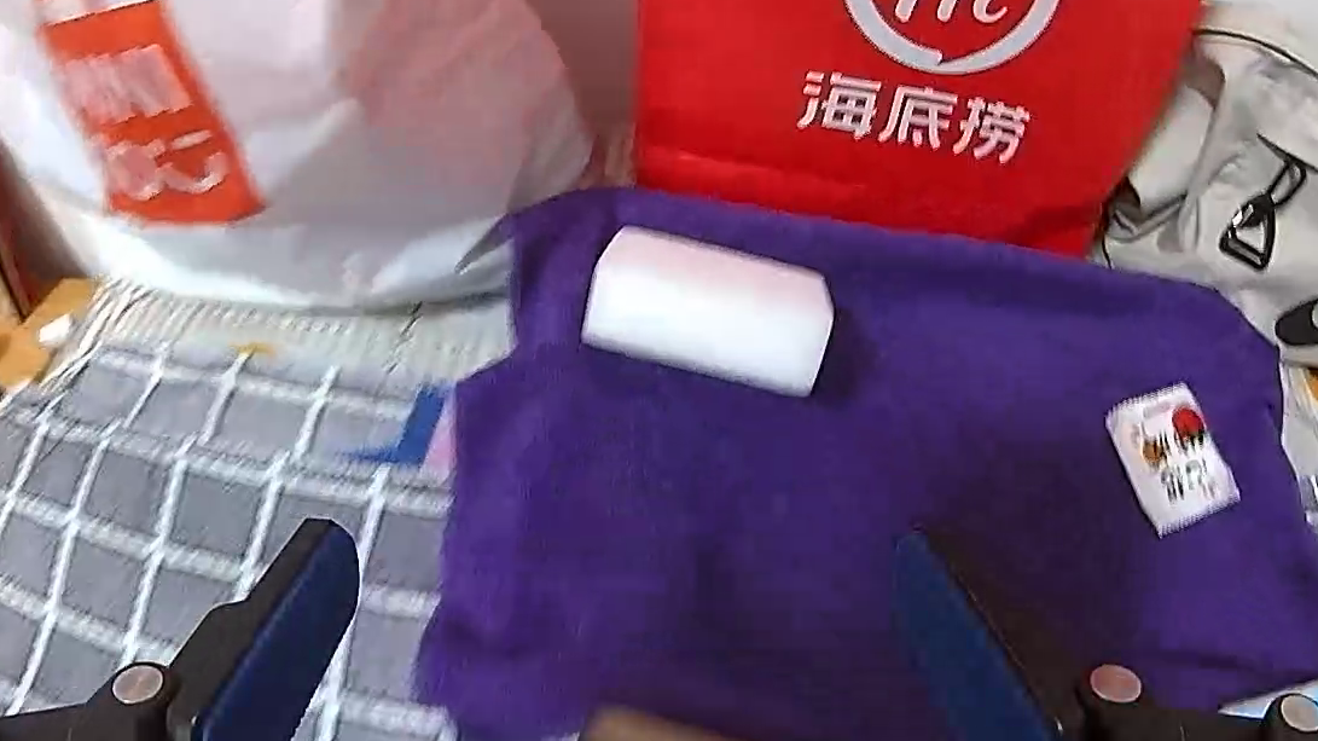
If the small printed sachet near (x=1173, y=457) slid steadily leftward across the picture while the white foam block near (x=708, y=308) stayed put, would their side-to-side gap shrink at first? yes
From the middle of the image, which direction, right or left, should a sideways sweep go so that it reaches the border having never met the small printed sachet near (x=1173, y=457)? left
